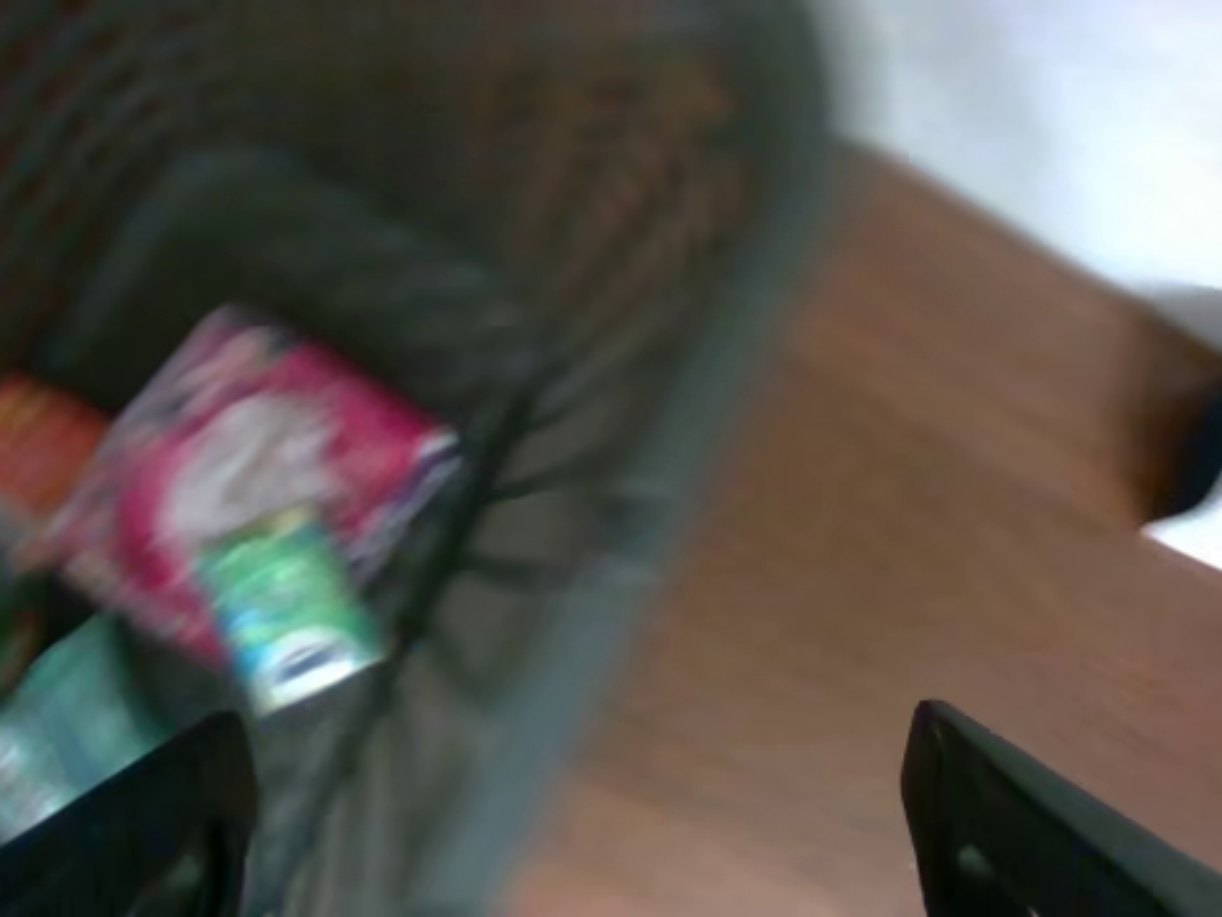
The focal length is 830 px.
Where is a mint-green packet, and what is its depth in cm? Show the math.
Pixel: (296, 627)
Endpoints: (245, 528), (325, 688)
Span in the image = √((325 − 245)² + (688 − 528)²) = 179 px
Physical span ≈ 7.4 cm
Depth = focal length × physical span ÷ span in the image = 830 × 7.4 ÷ 179 = 34.3 cm
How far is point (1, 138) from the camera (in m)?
0.32
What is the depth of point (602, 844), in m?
0.45
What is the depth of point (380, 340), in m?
0.43
